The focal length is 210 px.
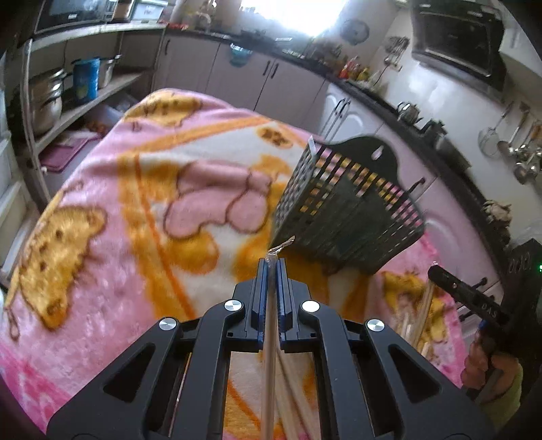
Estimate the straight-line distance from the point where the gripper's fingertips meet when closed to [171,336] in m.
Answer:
0.08

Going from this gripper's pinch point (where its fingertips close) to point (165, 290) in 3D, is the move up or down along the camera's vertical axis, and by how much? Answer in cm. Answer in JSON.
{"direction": "down", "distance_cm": 3.7}

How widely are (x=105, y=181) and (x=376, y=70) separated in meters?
2.22

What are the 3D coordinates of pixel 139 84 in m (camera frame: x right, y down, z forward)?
(-0.961, -0.962, 1.075)

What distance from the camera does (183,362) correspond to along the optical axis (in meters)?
0.06

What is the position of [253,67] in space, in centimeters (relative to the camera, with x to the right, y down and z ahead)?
(-12.3, -105.3, 121.0)

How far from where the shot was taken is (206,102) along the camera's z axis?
447 mm

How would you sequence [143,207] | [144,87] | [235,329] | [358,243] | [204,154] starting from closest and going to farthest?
[235,329]
[143,207]
[358,243]
[204,154]
[144,87]

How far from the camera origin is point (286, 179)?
36.0cm

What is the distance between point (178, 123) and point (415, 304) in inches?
22.46

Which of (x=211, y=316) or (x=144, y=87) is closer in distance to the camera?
(x=211, y=316)

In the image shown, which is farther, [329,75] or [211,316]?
[329,75]

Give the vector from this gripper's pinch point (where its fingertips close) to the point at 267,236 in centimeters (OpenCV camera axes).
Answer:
(-0.3, -0.9, 13.5)

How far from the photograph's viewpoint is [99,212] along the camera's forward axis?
187mm

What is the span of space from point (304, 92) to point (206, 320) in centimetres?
166.8

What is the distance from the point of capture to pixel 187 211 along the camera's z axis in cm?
24.2

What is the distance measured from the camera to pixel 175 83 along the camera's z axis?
1.21 m

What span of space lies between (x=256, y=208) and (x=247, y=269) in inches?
3.85

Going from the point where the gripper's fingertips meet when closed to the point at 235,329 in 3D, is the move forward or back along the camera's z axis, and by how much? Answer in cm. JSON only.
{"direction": "back", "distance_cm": 6.0}

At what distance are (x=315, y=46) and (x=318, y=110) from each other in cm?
79.1

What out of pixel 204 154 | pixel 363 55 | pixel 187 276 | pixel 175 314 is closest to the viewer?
pixel 175 314

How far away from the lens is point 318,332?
6.7 centimetres

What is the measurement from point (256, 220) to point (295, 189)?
77mm

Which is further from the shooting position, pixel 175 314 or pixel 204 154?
pixel 204 154

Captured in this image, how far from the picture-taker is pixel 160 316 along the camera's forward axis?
15.5cm

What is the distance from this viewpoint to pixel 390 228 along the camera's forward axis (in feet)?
0.71

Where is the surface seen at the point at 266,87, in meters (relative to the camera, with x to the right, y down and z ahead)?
(-0.030, -0.948, 1.341)
